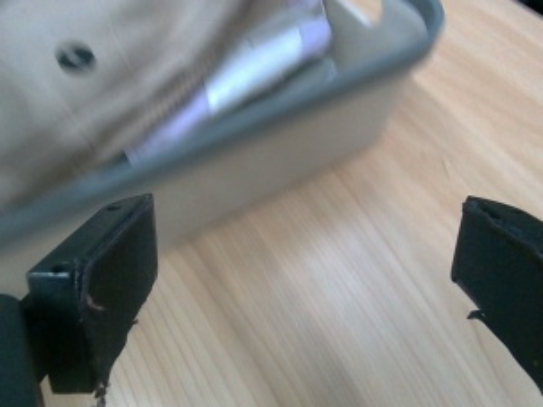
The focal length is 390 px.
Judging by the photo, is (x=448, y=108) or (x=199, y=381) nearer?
(x=199, y=381)

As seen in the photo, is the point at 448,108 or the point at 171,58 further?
the point at 448,108

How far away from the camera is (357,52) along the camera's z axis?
0.257m

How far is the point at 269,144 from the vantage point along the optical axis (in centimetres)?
18.2

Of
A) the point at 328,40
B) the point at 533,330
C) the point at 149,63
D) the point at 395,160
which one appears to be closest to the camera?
the point at 533,330

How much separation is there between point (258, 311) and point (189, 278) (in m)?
0.042

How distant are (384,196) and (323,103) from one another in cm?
9.3

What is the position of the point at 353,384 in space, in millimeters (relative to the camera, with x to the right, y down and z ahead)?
(40, 87, 188)

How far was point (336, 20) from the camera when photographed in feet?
0.842

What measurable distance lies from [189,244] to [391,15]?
0.573ft

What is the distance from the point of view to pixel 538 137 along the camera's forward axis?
0.269 metres

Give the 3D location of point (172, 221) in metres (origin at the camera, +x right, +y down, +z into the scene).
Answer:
(-0.049, 0.009, 0.194)

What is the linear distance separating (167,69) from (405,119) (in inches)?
6.74

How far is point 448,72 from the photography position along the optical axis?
0.986 ft

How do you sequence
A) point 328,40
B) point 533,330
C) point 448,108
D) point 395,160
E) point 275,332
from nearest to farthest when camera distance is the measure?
point 533,330, point 275,332, point 328,40, point 395,160, point 448,108

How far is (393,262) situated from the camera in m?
0.220

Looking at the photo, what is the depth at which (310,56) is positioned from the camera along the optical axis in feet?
0.737

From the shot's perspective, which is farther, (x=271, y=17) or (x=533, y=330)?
(x=271, y=17)

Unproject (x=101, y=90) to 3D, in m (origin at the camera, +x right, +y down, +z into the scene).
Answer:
(-0.075, -0.050, 0.170)

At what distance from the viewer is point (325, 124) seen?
19.5cm

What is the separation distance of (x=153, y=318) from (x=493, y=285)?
0.167 metres

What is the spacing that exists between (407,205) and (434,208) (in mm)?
16

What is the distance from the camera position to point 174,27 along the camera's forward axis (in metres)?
0.184
